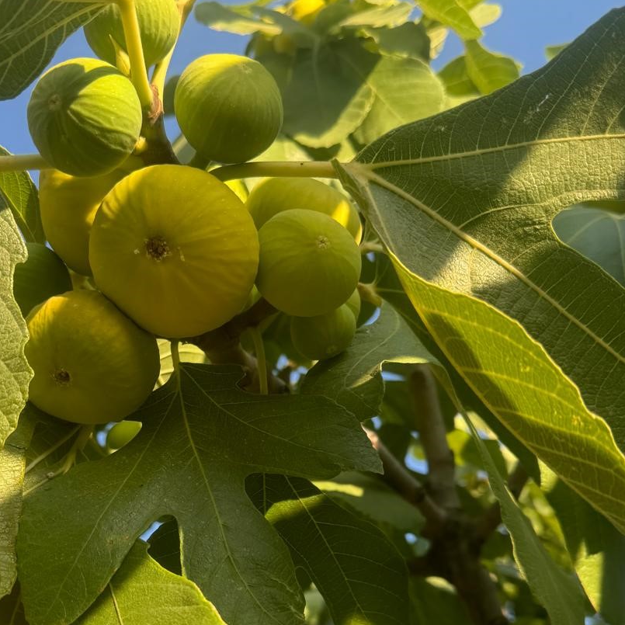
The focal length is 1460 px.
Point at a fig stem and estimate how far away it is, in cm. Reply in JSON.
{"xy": [273, 170], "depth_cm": 44.8}
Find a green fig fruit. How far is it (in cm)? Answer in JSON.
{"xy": [88, 359], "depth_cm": 41.5}
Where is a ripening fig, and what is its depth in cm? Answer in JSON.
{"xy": [174, 251], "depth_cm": 40.4}
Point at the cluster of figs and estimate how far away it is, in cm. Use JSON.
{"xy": [168, 226], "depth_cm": 40.3}
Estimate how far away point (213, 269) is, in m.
0.411
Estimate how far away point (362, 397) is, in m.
0.463
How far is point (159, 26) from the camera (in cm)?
43.8
